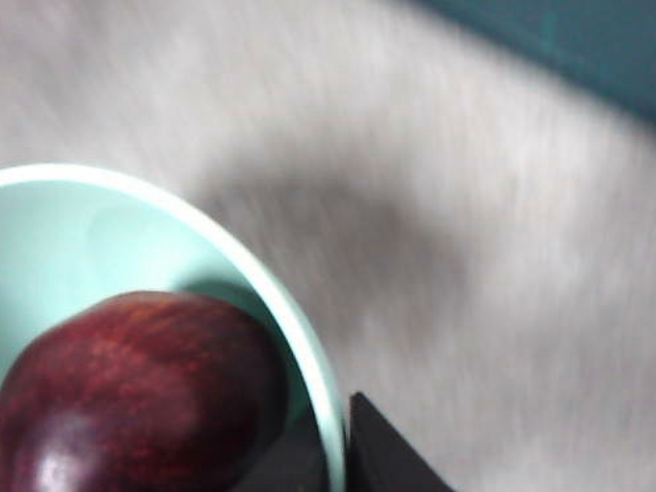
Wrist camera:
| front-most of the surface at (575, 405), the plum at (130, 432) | plum at (130, 432) |
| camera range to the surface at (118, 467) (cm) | 10 |
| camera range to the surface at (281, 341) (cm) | 14 |
